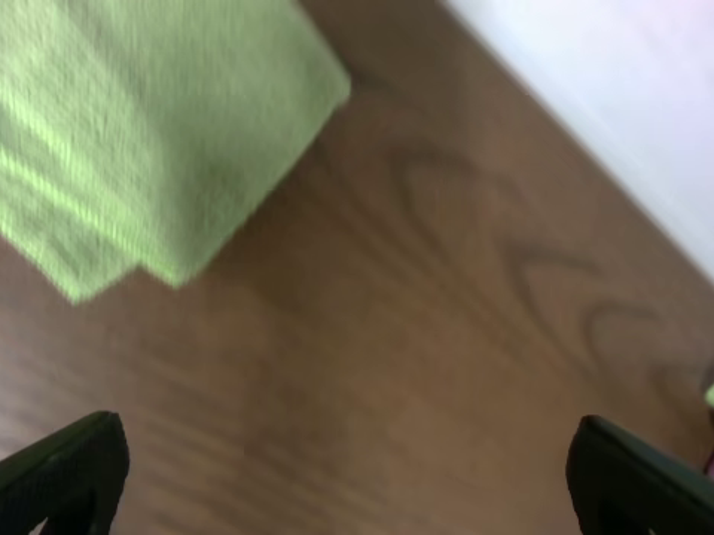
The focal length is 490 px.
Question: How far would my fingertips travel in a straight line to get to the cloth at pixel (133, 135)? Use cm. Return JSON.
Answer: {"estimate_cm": 16.1}

